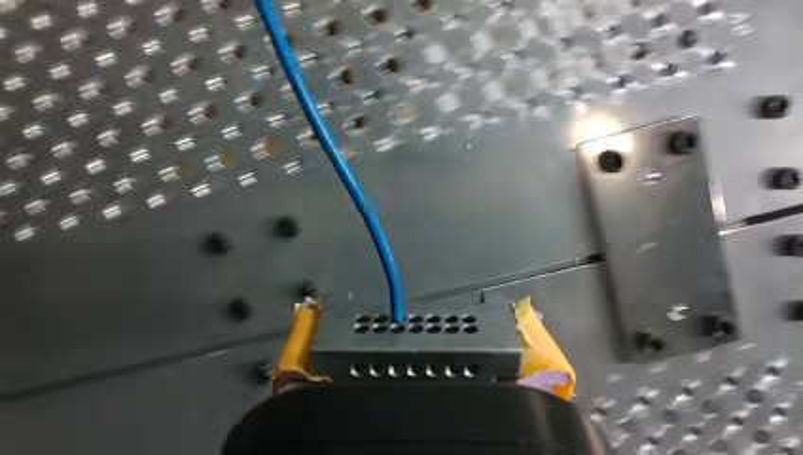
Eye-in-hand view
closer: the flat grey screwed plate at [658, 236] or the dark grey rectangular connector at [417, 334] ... dark grey rectangular connector
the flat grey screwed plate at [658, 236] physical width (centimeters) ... 5
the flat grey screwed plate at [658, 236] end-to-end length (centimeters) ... 10
